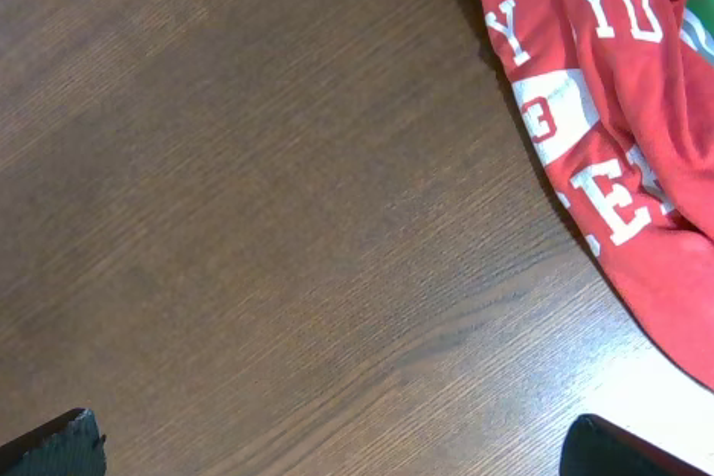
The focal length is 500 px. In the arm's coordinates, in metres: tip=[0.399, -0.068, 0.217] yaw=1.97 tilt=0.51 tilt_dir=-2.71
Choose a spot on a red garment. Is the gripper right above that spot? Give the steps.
Red garment: at (713, 263)
Going straight down, the gripper lands at: (339, 340)
Gap right in the image ≈ 0.226 m
Gap up in the image ≈ 0.049 m
Image right, in the arm's axes = (cos(yaw), sin(yaw)) = (cos(1.97), sin(1.97)) = (-0.389, 0.921)
Image up, in the arm's axes = (-sin(yaw), cos(yaw)) = (-0.921, -0.389)
Move = gap right × image right + gap up × image up = 0.226 × (-0.389, 0.921) + 0.049 × (-0.921, -0.389) = (-0.133, 0.189) m
Goal = tip + move = (0.399, -0.068) + (-0.133, 0.189) = (0.266, 0.121) m
Length of the move = √((-0.133)² + 0.189²) = 0.231 m
Lined up (within 0.02 m)? 0.231 ≥ 0.02, so no
